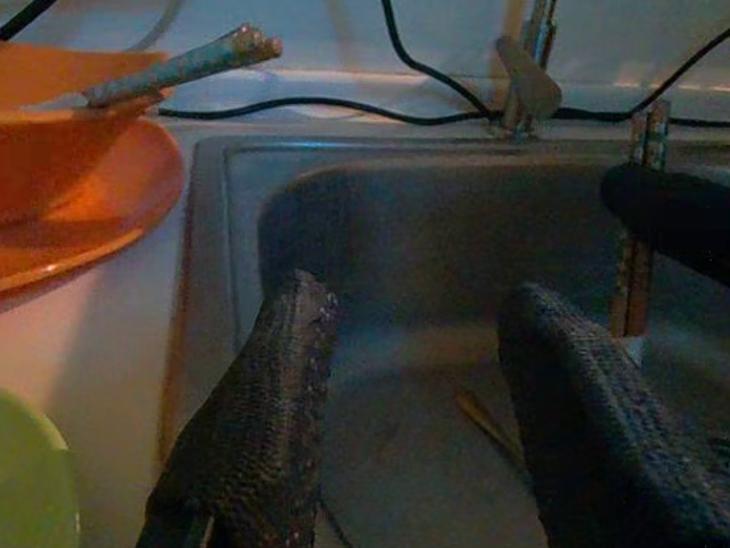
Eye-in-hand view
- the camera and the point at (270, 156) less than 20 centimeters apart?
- No.
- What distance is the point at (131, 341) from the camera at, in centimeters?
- 18.9 centimeters.
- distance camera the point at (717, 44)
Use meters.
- 0.500 meters.
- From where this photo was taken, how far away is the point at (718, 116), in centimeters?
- 53.5 centimeters.
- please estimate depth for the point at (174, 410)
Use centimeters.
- 16.0 centimeters.
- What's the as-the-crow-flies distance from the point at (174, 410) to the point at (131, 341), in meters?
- 0.043 meters.
